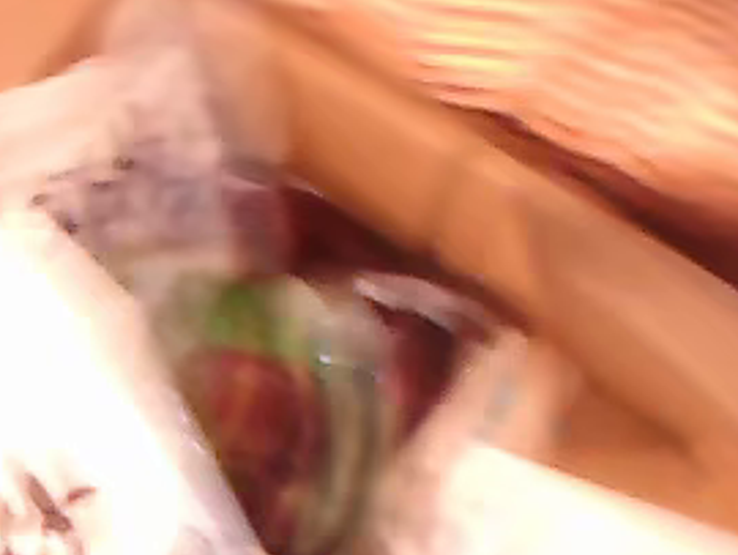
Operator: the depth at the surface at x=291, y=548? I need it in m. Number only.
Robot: 0.233
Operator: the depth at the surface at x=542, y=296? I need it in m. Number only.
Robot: 0.245
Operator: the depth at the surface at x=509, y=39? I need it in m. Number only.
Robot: 0.212
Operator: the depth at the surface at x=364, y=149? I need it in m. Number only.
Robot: 0.238
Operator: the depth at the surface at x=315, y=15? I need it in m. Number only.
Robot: 0.223
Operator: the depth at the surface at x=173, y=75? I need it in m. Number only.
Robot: 0.239
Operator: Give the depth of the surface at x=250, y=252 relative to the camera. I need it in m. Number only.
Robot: 0.249
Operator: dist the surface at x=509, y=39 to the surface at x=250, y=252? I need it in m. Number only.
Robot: 0.070
